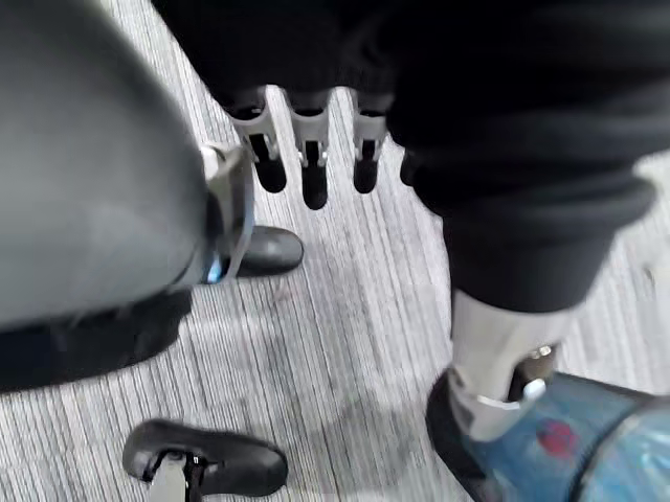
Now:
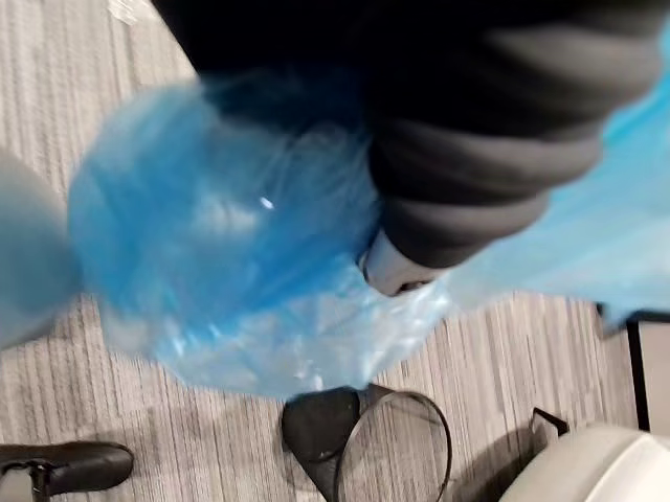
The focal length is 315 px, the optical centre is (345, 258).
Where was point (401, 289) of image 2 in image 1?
on the gripper
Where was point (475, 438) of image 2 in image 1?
out of view
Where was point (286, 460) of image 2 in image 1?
[435, 464]
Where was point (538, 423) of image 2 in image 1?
out of view
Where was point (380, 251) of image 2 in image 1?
moved
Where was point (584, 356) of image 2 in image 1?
out of view
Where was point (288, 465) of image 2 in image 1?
[438, 472]
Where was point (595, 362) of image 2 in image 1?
out of view
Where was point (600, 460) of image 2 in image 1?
out of view
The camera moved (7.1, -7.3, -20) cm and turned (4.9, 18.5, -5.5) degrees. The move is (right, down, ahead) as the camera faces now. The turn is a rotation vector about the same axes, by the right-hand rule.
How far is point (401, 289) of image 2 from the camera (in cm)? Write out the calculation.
Match in image 1: it moves with the camera, so can't triangulate
Depth ≈ 8.6 cm
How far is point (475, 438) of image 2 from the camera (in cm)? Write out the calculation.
Match in image 1: out of view, so can't triangulate
Depth ≈ 94.3 cm
